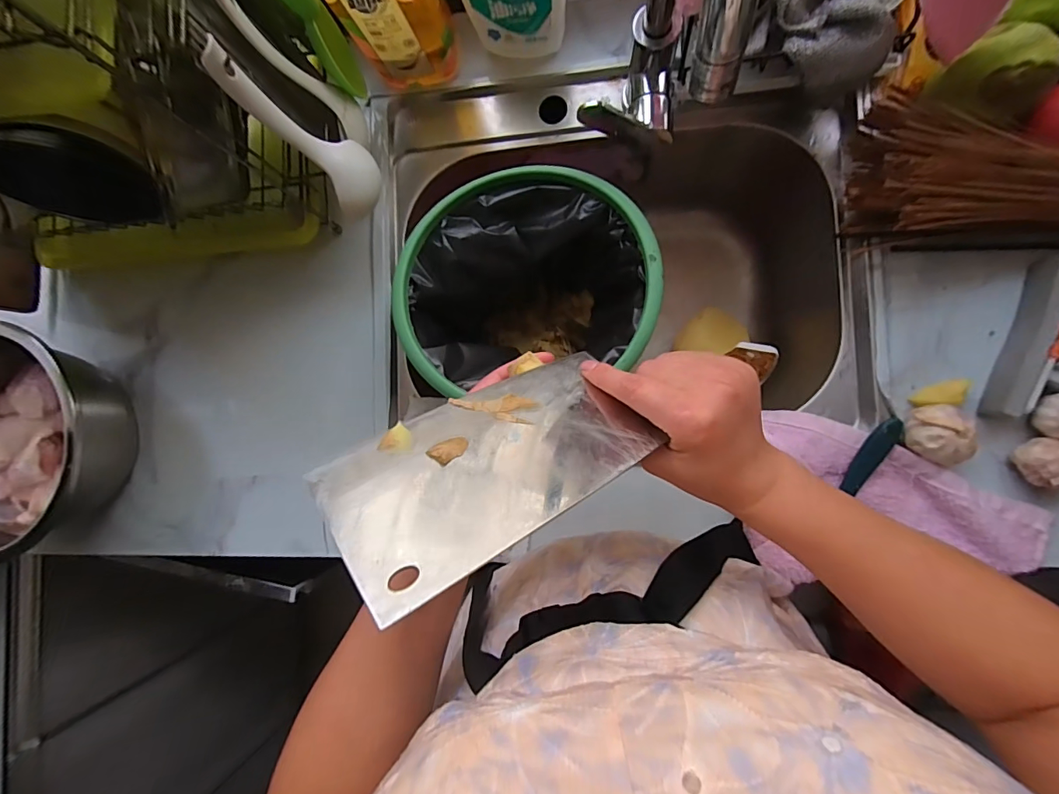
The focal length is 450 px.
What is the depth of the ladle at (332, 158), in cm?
37.8
